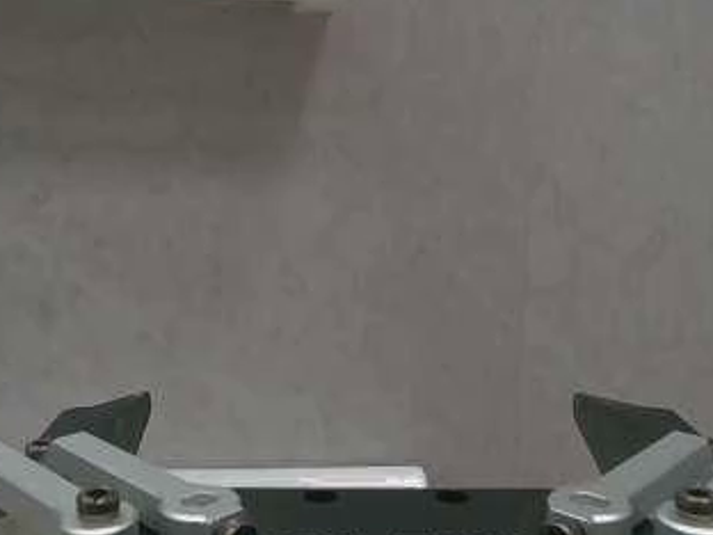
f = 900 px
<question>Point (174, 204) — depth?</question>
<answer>65.6cm</answer>
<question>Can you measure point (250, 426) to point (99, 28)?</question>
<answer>32.2cm</answer>
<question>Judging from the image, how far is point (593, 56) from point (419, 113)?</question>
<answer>13.9cm</answer>
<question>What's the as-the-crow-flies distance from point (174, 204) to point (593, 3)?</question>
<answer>34.6cm</answer>
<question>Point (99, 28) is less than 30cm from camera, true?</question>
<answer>no</answer>
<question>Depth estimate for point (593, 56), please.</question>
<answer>66.9cm</answer>
